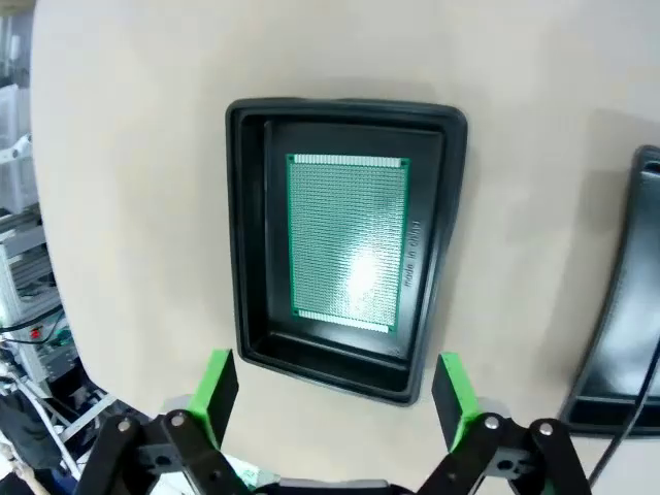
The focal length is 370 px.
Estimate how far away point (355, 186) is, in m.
0.227
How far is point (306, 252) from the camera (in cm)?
25.6
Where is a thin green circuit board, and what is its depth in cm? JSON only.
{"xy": [347, 200], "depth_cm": 23.2}
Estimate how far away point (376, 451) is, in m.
0.304
